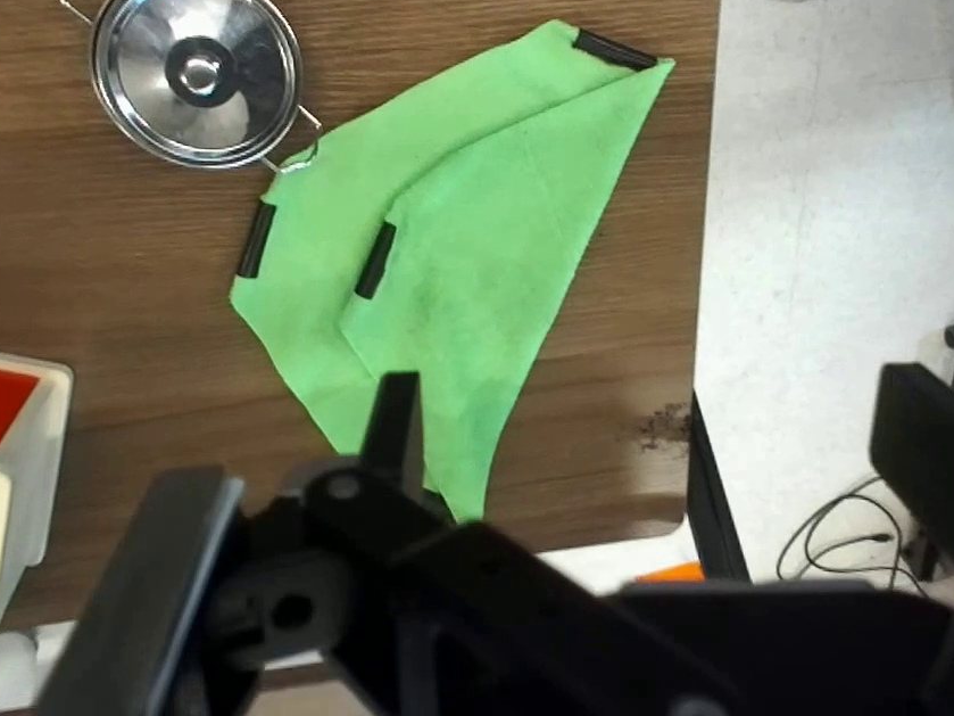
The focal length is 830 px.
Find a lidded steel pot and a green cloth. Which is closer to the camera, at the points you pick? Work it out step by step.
Lidded steel pot: at (198, 67), depth ≈ 41.8 cm
Green cloth: at (488, 261), depth ≈ 50.5 cm
Depths: 41.8 < 50.5
Closer: lidded steel pot
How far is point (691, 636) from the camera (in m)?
0.087
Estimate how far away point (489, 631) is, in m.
0.081
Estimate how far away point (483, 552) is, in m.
0.093
